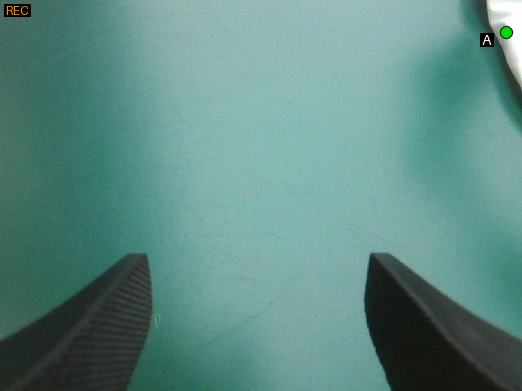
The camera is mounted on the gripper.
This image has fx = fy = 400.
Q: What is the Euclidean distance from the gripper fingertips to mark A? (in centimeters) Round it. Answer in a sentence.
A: The straight-line distance between the gripper tips and mark A is 42 centimetres.
